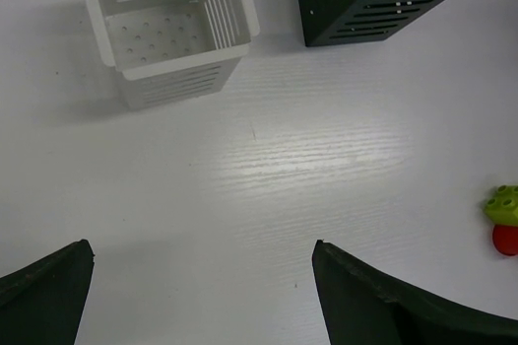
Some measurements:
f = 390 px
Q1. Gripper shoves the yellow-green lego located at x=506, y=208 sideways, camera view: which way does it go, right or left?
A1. right

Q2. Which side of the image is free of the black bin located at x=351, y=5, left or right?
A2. left

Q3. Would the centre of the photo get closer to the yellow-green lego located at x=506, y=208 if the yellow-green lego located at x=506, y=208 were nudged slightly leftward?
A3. yes

